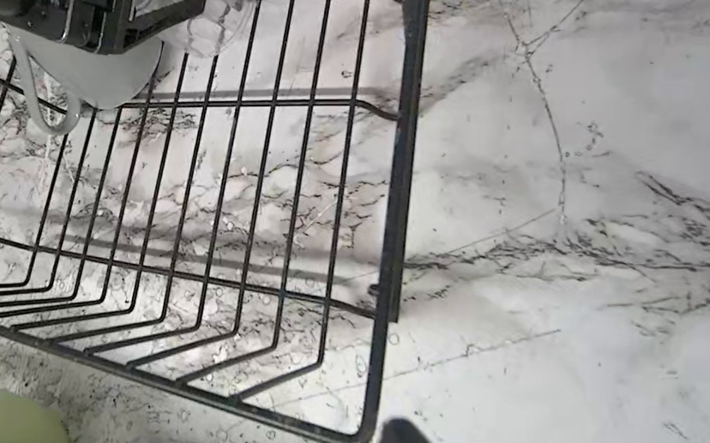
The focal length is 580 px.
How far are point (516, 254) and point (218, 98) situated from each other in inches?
8.48

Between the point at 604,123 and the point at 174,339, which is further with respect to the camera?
the point at 174,339

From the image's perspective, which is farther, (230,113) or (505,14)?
(230,113)

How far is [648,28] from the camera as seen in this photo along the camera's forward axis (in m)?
0.352

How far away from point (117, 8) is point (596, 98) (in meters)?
0.254

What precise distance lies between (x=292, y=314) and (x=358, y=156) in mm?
99

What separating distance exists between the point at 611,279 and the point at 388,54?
16.7 cm

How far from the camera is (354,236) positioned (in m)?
0.363

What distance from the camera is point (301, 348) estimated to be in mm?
353

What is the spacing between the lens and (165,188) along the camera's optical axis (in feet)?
1.335

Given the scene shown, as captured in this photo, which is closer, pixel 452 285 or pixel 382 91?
pixel 452 285

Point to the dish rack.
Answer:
(410, 80)

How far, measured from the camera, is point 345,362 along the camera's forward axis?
1.132ft

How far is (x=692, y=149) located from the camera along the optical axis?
333 millimetres

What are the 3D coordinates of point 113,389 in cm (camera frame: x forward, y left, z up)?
(37.8, 16.2, -10.7)

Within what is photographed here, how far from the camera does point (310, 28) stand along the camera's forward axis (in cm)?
41.0

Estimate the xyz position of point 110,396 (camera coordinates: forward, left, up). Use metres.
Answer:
(0.377, 0.165, -0.112)

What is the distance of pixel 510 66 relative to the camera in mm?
366
